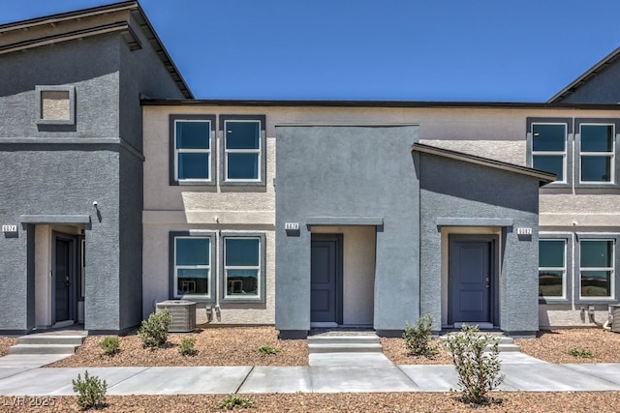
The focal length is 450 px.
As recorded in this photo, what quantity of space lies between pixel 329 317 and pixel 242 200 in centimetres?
403

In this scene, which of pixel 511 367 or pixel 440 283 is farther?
pixel 440 283

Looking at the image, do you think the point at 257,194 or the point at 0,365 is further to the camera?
the point at 257,194

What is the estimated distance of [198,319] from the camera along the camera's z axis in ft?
40.5

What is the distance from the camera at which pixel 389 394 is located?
23.4ft

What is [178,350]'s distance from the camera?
9.72m

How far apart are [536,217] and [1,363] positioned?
12570 mm

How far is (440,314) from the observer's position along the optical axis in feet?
35.4

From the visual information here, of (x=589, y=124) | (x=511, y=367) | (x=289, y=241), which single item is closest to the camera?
(x=511, y=367)

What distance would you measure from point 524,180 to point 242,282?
25.7 feet

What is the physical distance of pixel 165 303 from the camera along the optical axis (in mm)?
11617

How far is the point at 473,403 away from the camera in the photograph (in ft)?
21.9

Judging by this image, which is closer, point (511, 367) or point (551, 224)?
point (511, 367)

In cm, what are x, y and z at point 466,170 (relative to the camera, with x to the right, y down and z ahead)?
(386, -88, 1109)

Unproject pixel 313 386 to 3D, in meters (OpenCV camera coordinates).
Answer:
(0.06, 3.01, 7.52)

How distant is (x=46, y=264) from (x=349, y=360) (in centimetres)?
799

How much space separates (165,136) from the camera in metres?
12.8

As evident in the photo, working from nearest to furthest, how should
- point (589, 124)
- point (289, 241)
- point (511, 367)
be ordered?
1. point (511, 367)
2. point (289, 241)
3. point (589, 124)

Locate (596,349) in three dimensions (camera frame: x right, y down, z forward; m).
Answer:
(6.50, 3.26, 10.21)

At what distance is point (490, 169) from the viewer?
11.1 m

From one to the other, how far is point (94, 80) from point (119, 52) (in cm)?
95

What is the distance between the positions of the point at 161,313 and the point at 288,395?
4.60m

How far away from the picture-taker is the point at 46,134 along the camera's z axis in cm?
1112
